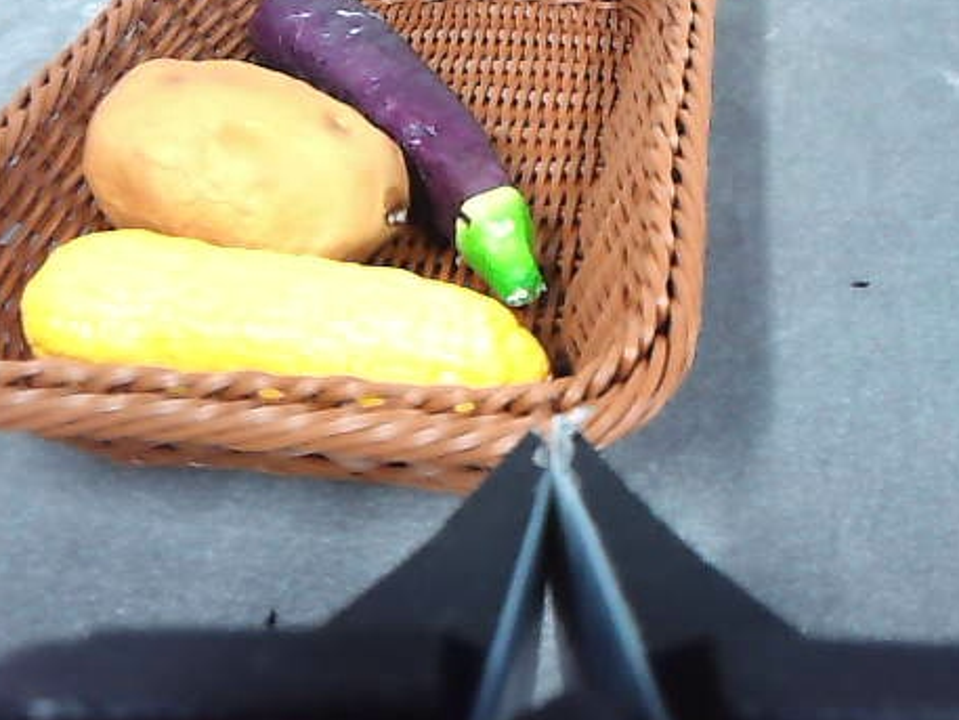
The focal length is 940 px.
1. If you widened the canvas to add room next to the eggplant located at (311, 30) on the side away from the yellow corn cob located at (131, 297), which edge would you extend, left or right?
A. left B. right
B
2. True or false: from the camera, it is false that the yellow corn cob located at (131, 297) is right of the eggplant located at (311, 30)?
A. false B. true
B
